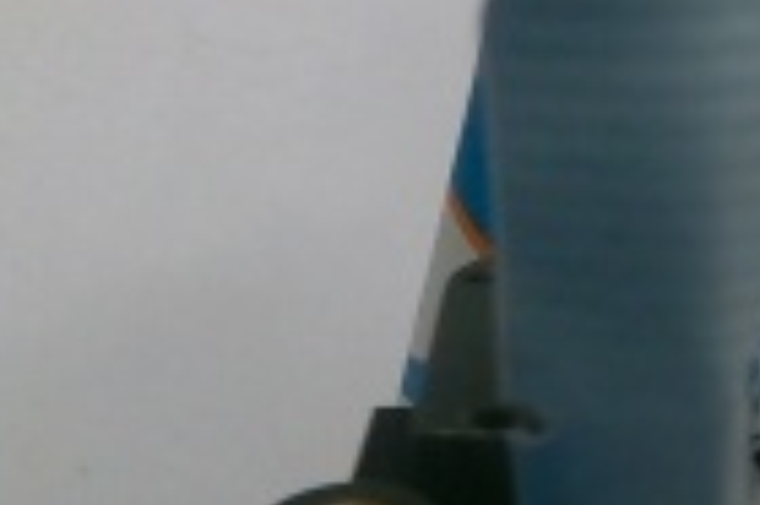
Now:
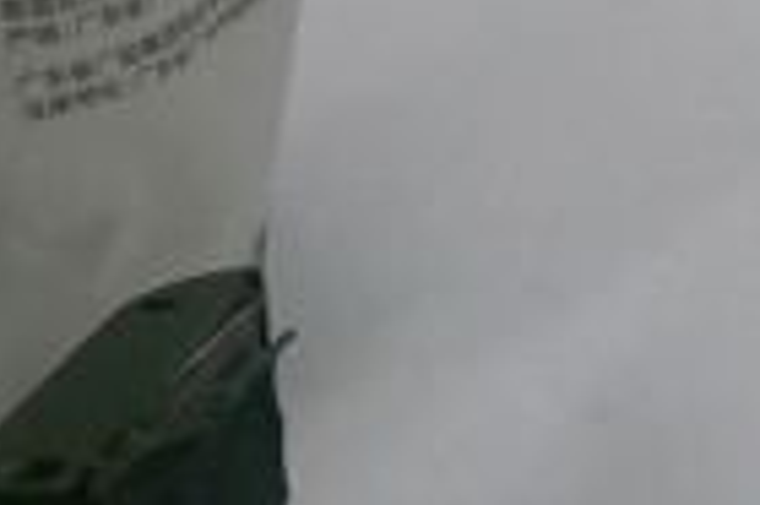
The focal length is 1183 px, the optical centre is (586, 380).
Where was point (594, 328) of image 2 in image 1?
out of view
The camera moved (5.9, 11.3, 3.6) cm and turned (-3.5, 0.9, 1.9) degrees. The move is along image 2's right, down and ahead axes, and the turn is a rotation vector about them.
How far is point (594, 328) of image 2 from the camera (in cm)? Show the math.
Same point in image 1: out of view, so can't triangulate
Depth by eye ≈ 17.4 cm
